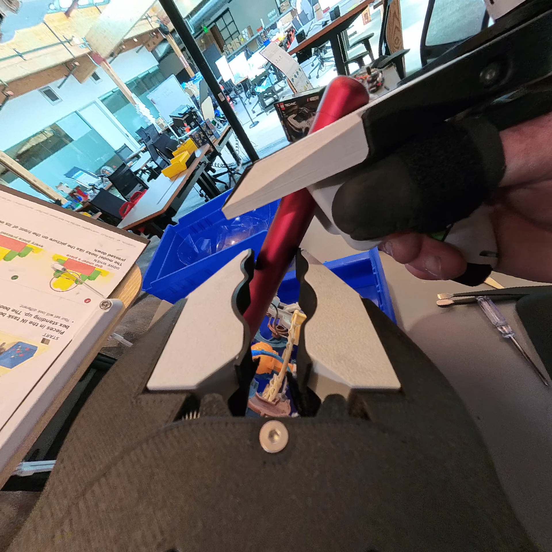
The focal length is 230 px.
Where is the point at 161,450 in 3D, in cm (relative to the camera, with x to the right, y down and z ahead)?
(-2.3, 3.6, 4.7)

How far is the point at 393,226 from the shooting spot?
0.09 m

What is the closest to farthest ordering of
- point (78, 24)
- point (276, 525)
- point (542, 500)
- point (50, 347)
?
point (276, 525) < point (542, 500) < point (50, 347) < point (78, 24)

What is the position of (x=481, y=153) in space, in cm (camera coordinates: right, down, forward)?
(6.9, -4.1, 7.8)

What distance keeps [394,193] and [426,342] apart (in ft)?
0.75

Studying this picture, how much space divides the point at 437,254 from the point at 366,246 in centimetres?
3.8

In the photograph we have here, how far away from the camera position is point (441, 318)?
0.26 m

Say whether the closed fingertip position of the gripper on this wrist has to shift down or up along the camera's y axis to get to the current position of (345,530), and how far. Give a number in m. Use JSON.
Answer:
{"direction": "down", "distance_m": 0.057}

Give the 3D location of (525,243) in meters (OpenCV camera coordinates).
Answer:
(0.131, -0.017, 0.122)

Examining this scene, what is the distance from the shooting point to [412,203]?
0.284 feet

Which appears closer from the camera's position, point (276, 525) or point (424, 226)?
point (276, 525)

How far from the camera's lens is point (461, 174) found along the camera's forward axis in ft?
0.26

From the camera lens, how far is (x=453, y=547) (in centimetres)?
3.6

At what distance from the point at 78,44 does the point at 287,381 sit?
770.8cm

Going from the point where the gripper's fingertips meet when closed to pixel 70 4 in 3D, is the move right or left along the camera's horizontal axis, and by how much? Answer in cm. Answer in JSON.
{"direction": "left", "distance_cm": 354.3}

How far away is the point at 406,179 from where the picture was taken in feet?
0.28

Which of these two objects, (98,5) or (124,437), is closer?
(124,437)

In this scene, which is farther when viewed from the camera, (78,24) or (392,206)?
(78,24)

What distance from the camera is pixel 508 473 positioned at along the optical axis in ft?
0.57

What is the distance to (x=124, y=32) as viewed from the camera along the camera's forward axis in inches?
183.00

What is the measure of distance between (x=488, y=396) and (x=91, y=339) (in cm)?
40.0

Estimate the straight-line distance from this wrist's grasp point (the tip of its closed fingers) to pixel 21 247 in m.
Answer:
0.35

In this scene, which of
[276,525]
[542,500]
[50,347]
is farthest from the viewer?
[50,347]

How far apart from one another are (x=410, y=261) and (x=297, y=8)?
5987mm

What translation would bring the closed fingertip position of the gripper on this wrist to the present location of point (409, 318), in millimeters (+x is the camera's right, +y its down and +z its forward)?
(158, 66, 122)

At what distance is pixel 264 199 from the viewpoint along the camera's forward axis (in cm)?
9.8
